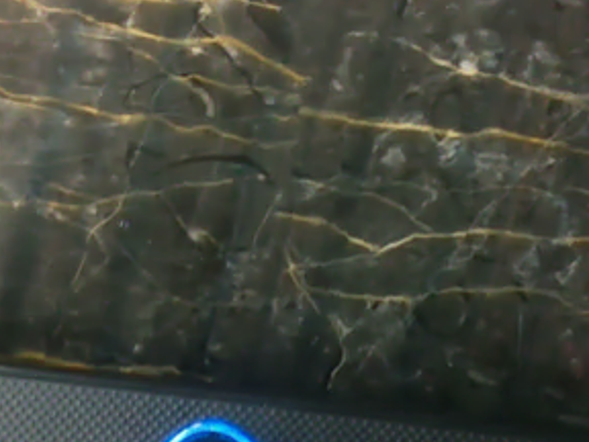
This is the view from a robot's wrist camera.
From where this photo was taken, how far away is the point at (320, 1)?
approx. 35.1 centimeters

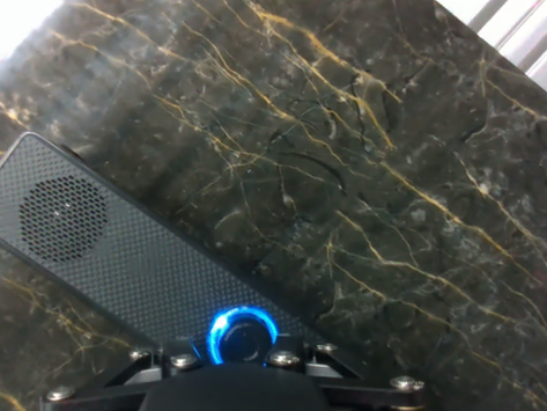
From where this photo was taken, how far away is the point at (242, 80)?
approx. 32.5 centimeters

